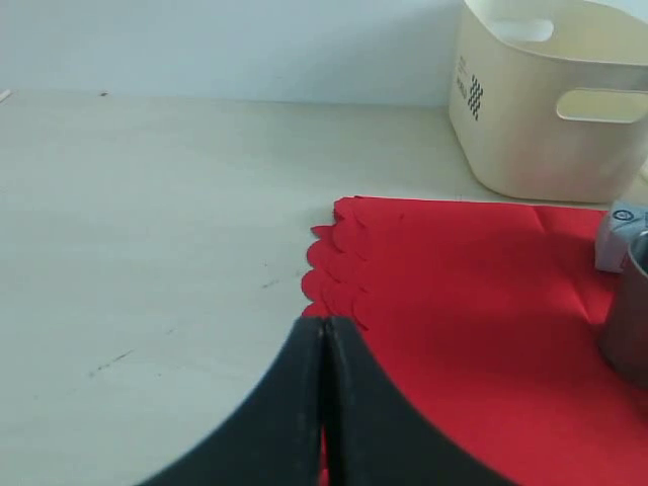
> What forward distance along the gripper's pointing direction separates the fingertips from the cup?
Approximately 16.5 centimetres
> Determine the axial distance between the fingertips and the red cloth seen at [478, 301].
Approximately 22.0 centimetres
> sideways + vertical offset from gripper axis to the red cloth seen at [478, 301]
11.2 centimetres right; 11.1 centimetres down
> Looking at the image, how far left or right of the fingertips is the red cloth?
11.2 centimetres right
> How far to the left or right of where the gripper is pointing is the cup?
18.4 centimetres right
